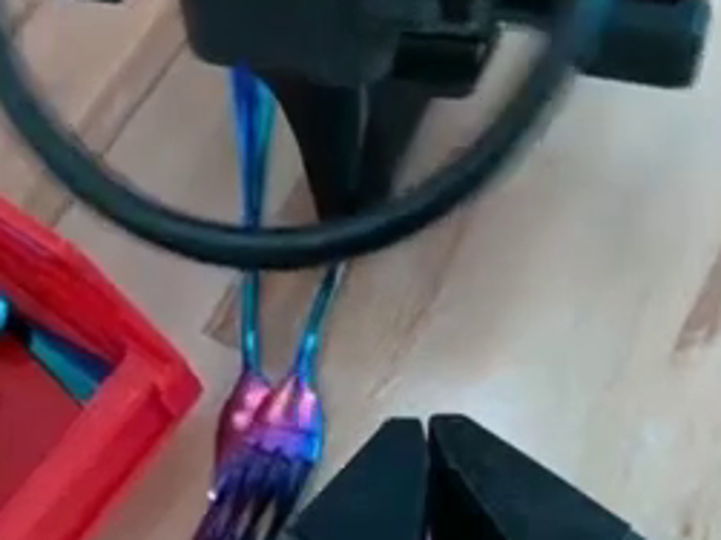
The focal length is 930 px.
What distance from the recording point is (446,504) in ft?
0.285

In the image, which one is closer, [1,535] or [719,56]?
[1,535]

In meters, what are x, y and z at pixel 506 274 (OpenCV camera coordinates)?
(0.047, 0.002, 0.300)

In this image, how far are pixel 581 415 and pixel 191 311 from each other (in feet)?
0.428

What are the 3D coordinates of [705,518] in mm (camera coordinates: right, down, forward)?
(98, 71, 263)

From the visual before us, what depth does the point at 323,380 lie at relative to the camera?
295 mm

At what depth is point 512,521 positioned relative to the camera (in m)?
0.075

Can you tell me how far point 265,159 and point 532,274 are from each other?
0.102m

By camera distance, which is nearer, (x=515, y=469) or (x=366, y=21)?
(x=515, y=469)

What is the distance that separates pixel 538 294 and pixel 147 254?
13.3 cm

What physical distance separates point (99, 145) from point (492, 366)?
0.542 ft

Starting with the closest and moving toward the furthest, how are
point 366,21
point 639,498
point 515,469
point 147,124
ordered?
point 515,469 < point 366,21 < point 639,498 < point 147,124

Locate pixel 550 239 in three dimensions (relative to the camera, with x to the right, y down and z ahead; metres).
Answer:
(0.061, -0.010, 0.303)

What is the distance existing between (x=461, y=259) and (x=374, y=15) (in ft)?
0.376

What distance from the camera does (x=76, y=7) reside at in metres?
0.369

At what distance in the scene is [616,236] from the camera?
0.300 meters

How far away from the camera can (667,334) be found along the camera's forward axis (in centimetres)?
28.5

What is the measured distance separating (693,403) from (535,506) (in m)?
0.216

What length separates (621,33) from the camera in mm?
247

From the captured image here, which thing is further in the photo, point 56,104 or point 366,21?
point 56,104

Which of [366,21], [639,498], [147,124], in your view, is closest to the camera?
[366,21]

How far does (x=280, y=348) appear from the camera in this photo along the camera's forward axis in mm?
301

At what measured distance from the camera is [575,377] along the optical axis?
0.931 feet
